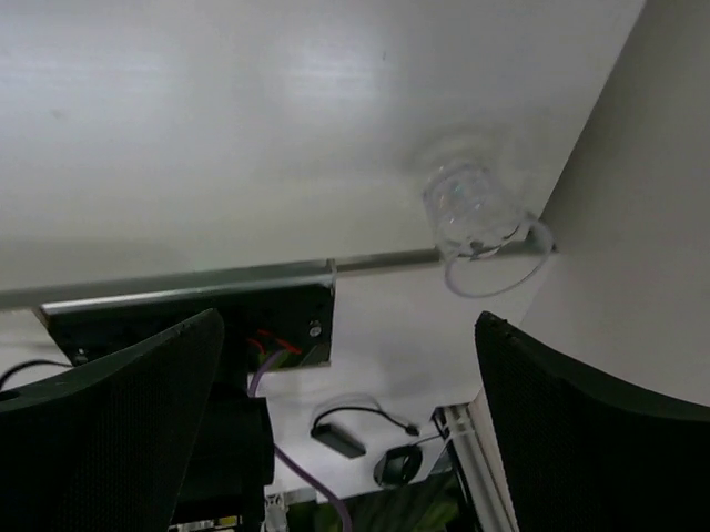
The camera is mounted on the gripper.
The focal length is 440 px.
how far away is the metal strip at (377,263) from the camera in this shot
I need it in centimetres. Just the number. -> 33.3
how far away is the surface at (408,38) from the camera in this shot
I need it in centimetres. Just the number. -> 21.5
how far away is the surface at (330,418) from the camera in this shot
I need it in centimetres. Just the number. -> 50.6
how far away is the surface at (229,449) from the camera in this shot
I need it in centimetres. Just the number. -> 23.8
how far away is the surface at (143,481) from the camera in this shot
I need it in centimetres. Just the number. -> 9.6
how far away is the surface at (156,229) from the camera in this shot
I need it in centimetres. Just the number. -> 26.8
